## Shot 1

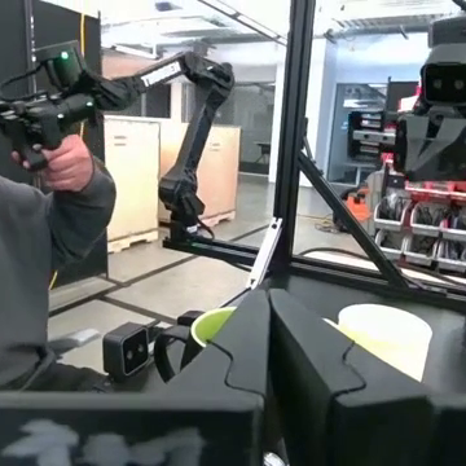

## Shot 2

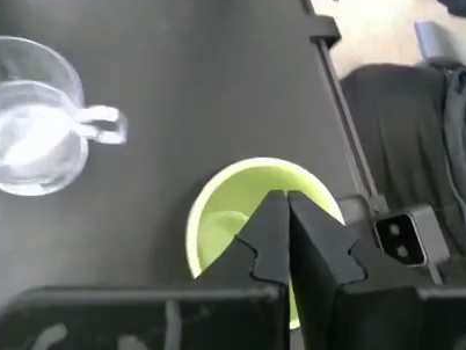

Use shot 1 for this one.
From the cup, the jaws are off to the left as seen in the photo.
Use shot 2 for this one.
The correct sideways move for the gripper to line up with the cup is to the left.
